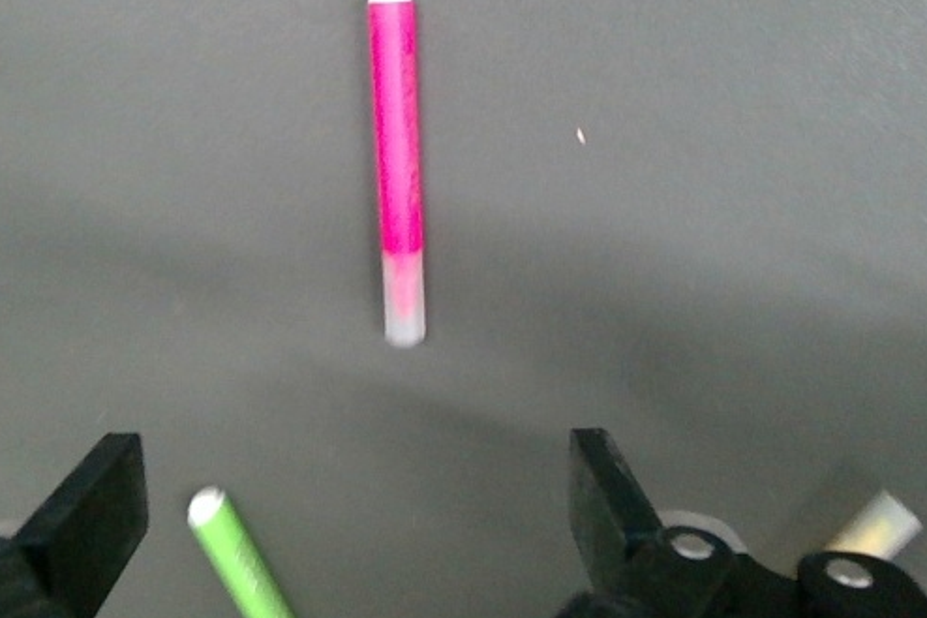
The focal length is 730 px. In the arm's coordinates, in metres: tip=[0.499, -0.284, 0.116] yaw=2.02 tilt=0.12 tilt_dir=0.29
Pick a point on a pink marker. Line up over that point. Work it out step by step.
Pink marker: at (389, 8)
Where the gripper would land: (384, 300)
Gap right in the image ≈ 0.005 m
Gap up in the image ≈ 0.109 m
Image right, in the arm's axes = (cos(yaw), sin(yaw)) = (cos(2.02), sin(2.02)) = (-0.434, 0.901)
Image up, in the arm's axes = (-sin(yaw), cos(yaw)) = (-0.901, -0.434)
Move = gap right × image right + gap up × image up = 0.005 × (-0.434, 0.901) + 0.109 × (-0.901, -0.434) = (-0.100, -0.043) m
Target = tip + move = (0.499, -0.284) + (-0.100, -0.043) = (0.399, -0.327) m
Length of the move = √((-0.100)² + (-0.043)²) = 0.109 m
Already lined up (within 0.02 m)? 0.109 ≥ 0.02, so no
